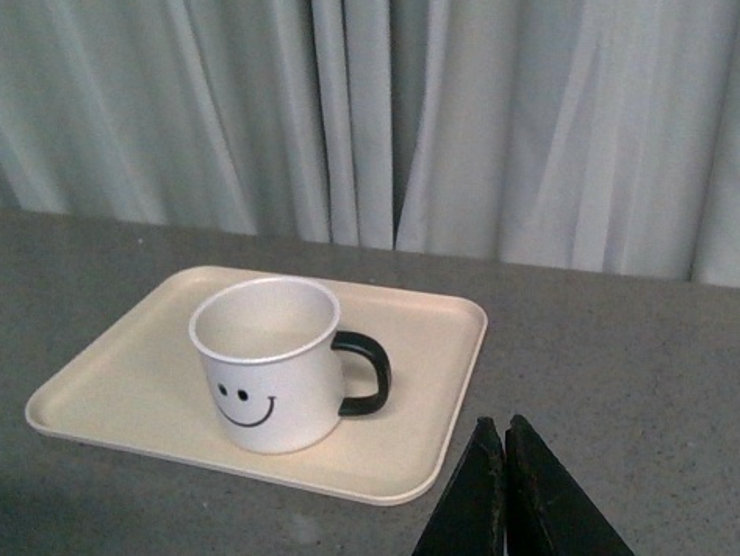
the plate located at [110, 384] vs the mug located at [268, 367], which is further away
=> the plate
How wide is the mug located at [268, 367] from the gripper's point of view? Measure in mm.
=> 96 mm
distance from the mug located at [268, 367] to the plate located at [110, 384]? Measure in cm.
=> 20.1 cm
